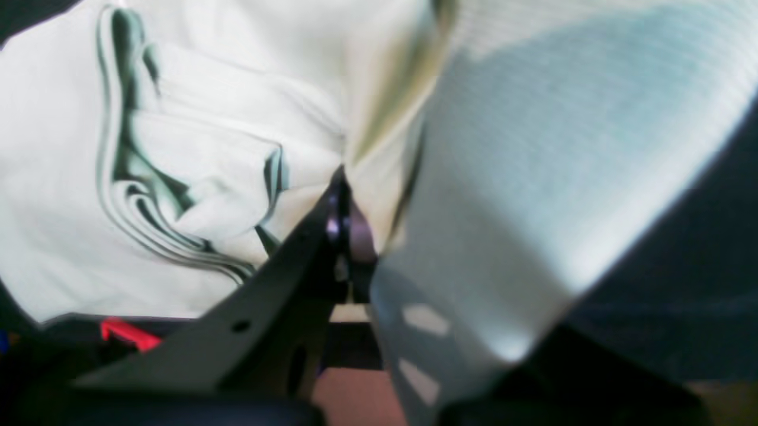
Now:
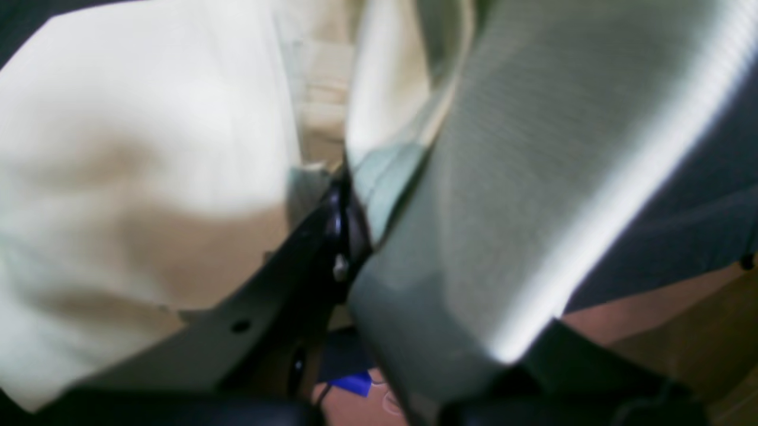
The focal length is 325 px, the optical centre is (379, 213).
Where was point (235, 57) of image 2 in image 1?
[76, 73]
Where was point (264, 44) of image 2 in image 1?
[90, 61]
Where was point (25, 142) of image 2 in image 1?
out of view
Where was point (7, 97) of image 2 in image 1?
out of view
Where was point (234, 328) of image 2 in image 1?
on the gripper
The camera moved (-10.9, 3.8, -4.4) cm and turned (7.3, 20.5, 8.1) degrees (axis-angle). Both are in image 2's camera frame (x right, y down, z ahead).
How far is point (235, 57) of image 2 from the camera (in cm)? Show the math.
Match in image 1: (76, 73)
Lens distortion: small
With the camera's turn undone = (76, 73) rotated by (-7.3, -20.5, -8.1) degrees = (-268, 128)
Shift in x = -268 - 235 = -503 px
Pixels from centre = -268 - 379 = -647 px
Depth = (focal length * move right - pixels from centre * move ahead) / shift = (325 * (-10.9) - (-647) * (-4.4)) / (-503) = (-3542.5 - 2846.8) / (-503) = -6389.3 / (-503) = 12.7 cm
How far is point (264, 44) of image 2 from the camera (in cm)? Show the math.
Match in image 1: (90, 61)
Lens distortion: small
With the camera's turn undone = (90, 61) rotated by (-7.3, -20.5, -8.1) degrees = (-233, 110)
Shift in x = -233 - 264 = -497 px
Pixels from centre = -233 - 379 = -612 px
Depth = (focal length * move right - pixels from centre * move ahead) / shift = (325 * (-10.9) - (-612) * (-4.4)) / (-497) = (-3542.5 - 2692.8) / (-497) = -6235.3 / (-497) = 12.5 cm
